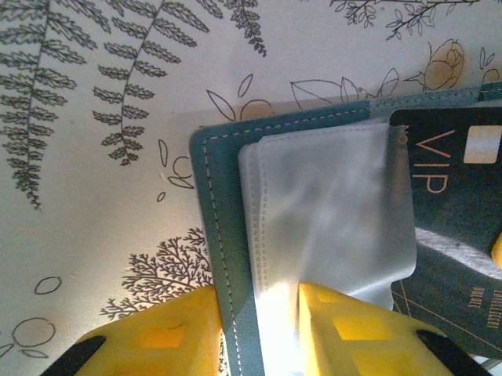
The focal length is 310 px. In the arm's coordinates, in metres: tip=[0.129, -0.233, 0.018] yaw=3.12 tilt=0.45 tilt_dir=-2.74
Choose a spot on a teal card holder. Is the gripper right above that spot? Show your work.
Teal card holder: pixel (220, 223)
Going straight down, the gripper lands at: (259, 300)
Gap right in the picture ≈ -0.011 m
Gap up in the picture ≈ 0.026 m
Picture right, in the arm's axes = (cos(yaw), sin(yaw)) = (cos(3.12), sin(3.12)) = (-1.000, 0.022)
Picture up, in the arm's axes = (-sin(yaw), cos(yaw)) = (-0.022, -1.000)
Move = gap right × picture right + gap up × picture up = -0.011 × (-1.000, 0.022) + 0.026 × (-0.022, -1.000) = (0.010, -0.026) m
New position = tip + move = (0.129, -0.233) + (0.010, -0.026) = (0.139, -0.259) m
Distance to move = √(0.010² + (-0.026)²) = 0.028 m
Lined up (within 0.02 m)? 0.028 ≥ 0.02, so no
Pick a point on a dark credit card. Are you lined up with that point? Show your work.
Dark credit card: pixel (455, 196)
Going straight down, the gripper lands at: (259, 300)
Gap right in the picture ≈ 0.060 m
Gap up in the picture ≈ 0.028 m
Picture right, in the arm's axes = (cos(yaw), sin(yaw)) = (cos(3.12), sin(3.12)) = (-1.000, 0.022)
Picture up, in the arm's axes = (-sin(yaw), cos(yaw)) = (-0.022, -1.000)
Move = gap right × picture right + gap up × picture up = 0.060 × (-1.000, 0.022) + 0.028 × (-0.022, -1.000) = (-0.061, -0.027) m
New position = tip + move = (0.129, -0.233) + (-0.061, -0.027) = (0.068, -0.260) m
Distance to move = √((-0.061)² + (-0.027)²) = 0.067 m
Lined up (within 0.02 m)? 0.067 ≥ 0.02, so no
